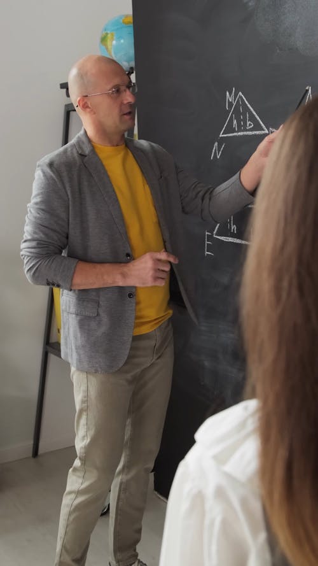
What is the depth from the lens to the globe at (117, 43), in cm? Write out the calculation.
Edge pixels: (125, 15), (127, 72)
True size parallel to the image plane ≈ 23.4 cm
Size in the image = sqrt((127 - 125)^2 + (72 - 15)^2) = 57 px
Focal length ≈ 660 px
Depth = focal length * true size / size in the image = 660 * 23.4 / 57 = 270.9 cm
